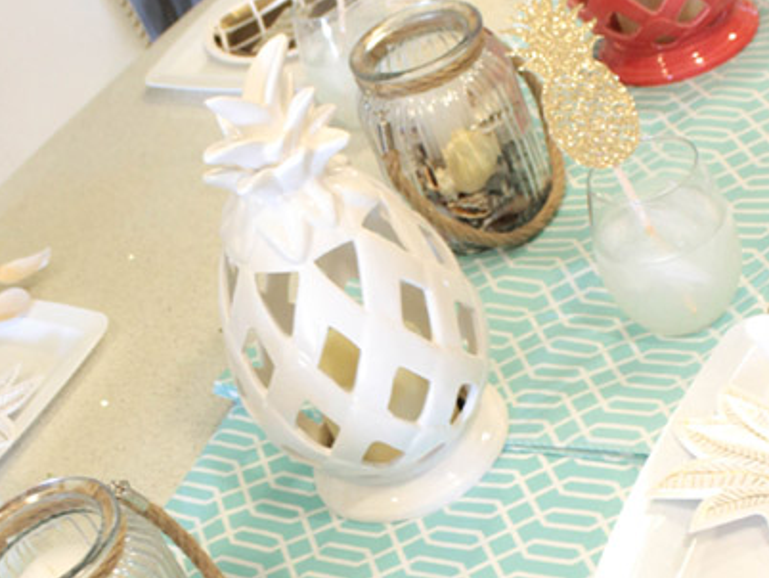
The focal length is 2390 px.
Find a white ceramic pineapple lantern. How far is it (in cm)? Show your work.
Pixel: (347, 312)
Opposite edges: (251, 64), (435, 508)
Size in pixels = √((435 − 251)² + (508 − 64)²) = 481 px
Physical size ≈ 26.6 cm
Depth = focal length × physical size ÷ size in pixels = 2390 × 26.6 ÷ 481 = 132.2 cm
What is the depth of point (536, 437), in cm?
139.6
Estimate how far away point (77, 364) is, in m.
1.661
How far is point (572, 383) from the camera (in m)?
1.425
